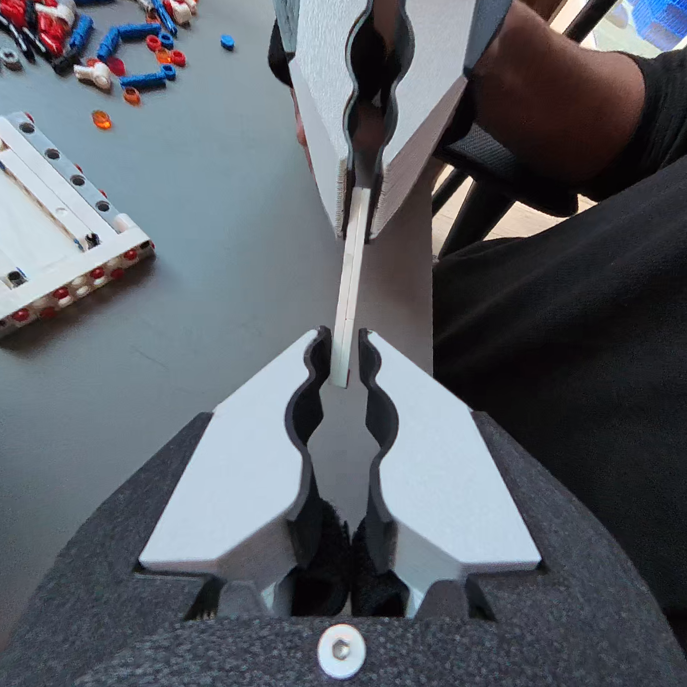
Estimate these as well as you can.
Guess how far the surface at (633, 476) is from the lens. around 21.8 centimetres
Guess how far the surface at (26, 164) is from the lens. around 18.5 centimetres
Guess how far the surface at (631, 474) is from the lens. around 21.9 centimetres
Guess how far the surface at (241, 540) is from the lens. around 6.4 centimetres
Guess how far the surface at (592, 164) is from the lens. around 33.3 centimetres
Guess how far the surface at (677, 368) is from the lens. around 21.5 centimetres
